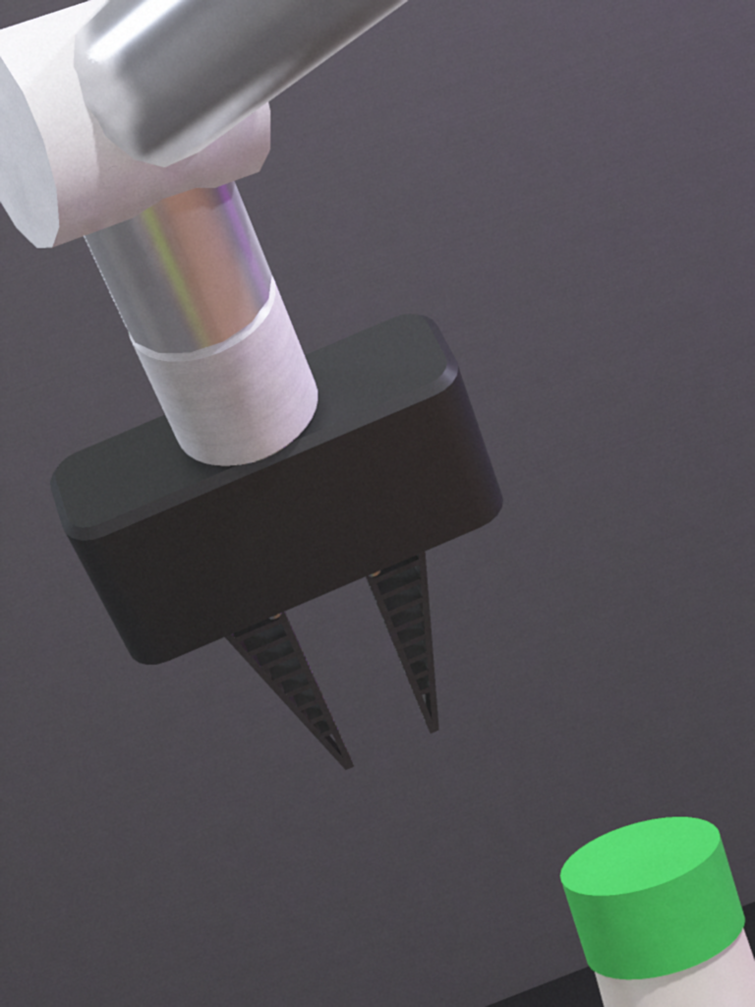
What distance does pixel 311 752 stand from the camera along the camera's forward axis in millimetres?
2680

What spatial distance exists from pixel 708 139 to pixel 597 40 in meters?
0.167

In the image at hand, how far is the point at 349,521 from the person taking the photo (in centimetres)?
73.8

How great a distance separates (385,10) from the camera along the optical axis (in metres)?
0.540

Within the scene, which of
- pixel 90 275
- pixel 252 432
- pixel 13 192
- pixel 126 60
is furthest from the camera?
pixel 90 275

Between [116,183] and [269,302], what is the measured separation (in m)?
0.078

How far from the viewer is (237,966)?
2.708 meters

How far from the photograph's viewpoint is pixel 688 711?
2761 millimetres

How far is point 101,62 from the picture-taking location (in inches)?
23.64

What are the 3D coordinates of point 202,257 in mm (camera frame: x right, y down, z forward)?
(-48, -67, 658)

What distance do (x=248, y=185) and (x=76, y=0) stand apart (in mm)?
261

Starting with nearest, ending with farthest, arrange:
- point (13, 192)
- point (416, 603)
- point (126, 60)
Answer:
point (126, 60)
point (13, 192)
point (416, 603)

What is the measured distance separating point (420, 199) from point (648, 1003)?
2202 mm

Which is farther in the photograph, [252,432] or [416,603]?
[416,603]

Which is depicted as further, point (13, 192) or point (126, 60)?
point (13, 192)

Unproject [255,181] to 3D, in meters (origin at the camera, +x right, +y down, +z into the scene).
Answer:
(-0.130, -0.342, 2.555)

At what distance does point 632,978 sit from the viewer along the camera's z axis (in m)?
0.430

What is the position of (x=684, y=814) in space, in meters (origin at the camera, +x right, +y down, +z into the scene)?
(0.355, 0.360, 2.783)

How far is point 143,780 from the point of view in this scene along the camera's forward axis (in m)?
2.648

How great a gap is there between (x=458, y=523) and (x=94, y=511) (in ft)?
0.378

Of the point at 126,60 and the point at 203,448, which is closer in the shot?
the point at 126,60

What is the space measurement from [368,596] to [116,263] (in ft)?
6.596

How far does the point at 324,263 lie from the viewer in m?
2.585
